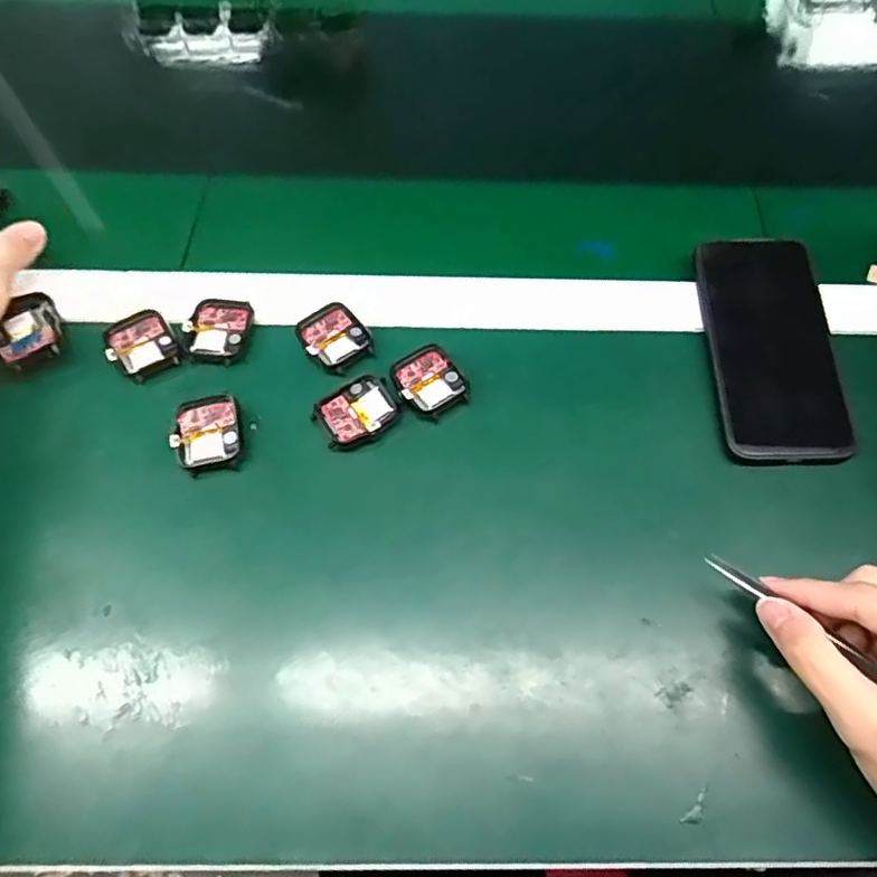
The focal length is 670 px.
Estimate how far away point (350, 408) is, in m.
0.40
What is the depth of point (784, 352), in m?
0.41
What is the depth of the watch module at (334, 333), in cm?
42.3
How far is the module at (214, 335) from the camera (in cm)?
42.2
